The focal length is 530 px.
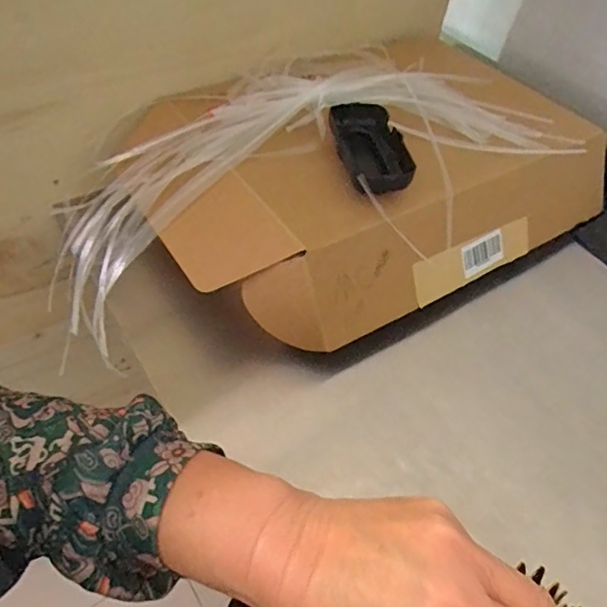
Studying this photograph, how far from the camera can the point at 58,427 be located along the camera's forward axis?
27.3 centimetres

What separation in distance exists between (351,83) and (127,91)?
0.213m

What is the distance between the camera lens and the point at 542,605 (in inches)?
8.10

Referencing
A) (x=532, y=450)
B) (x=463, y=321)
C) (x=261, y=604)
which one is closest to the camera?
(x=261, y=604)

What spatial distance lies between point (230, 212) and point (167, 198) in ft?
0.204

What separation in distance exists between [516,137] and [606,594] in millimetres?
373

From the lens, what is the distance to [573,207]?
0.511m

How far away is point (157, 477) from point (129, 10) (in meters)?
0.409

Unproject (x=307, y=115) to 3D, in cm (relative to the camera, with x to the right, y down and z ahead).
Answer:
(0.3, -16.2, 45.9)

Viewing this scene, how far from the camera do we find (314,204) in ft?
1.356

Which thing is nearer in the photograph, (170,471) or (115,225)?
(170,471)

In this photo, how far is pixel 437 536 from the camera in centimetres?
20.7

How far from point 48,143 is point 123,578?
38.4 centimetres

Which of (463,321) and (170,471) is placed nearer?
(170,471)

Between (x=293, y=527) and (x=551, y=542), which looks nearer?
(x=293, y=527)

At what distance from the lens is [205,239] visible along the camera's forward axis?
41.7cm

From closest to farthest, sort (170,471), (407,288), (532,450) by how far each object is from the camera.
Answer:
(170,471)
(532,450)
(407,288)

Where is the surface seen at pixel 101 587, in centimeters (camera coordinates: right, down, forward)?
(-9.7, 13.7, 25.6)

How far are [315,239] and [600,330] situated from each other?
0.276 metres

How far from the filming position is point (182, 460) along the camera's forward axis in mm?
261

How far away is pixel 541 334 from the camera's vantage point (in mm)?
466

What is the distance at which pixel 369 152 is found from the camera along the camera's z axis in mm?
442

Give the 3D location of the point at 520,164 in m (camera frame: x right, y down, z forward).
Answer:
(0.193, -0.123, 0.470)
